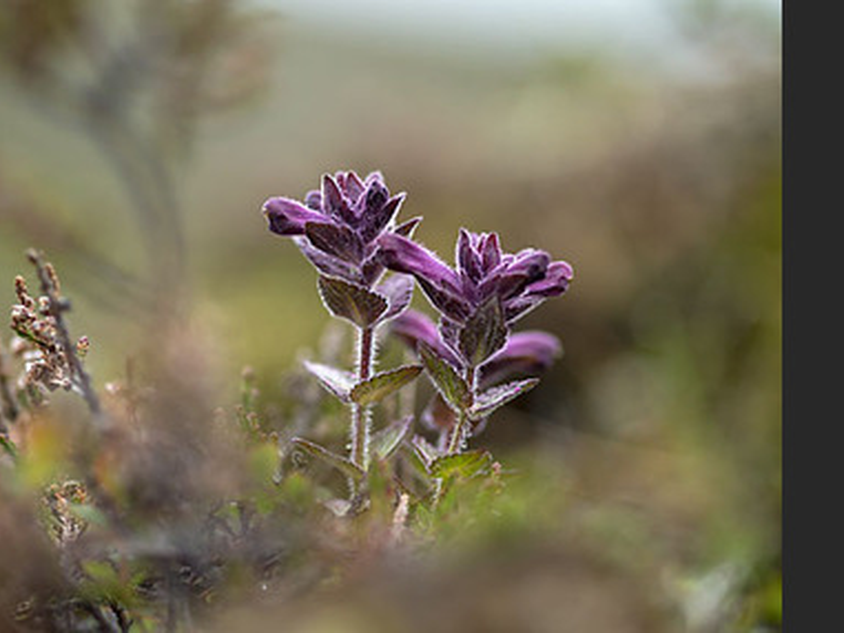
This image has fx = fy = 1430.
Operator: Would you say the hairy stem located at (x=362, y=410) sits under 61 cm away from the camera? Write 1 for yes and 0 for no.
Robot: 1
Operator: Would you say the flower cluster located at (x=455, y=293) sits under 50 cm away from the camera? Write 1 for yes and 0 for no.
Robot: 1
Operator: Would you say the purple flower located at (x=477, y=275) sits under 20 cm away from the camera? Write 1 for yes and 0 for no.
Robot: 0
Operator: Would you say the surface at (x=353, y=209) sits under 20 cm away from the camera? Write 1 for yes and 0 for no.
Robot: 0
